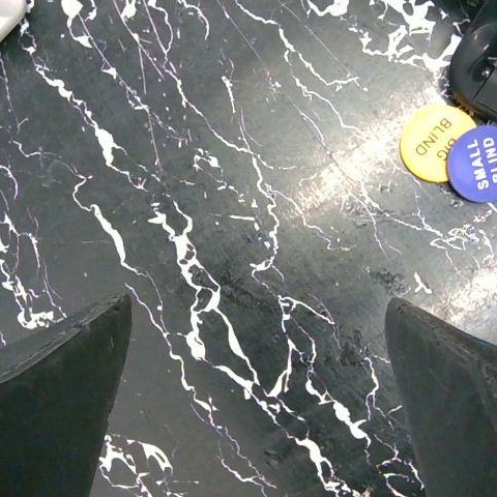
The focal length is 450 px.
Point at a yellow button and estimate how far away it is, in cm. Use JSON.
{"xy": [440, 123], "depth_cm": 28.5}
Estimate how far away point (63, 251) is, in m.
0.34
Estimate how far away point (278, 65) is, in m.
0.31
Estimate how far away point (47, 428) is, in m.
0.09
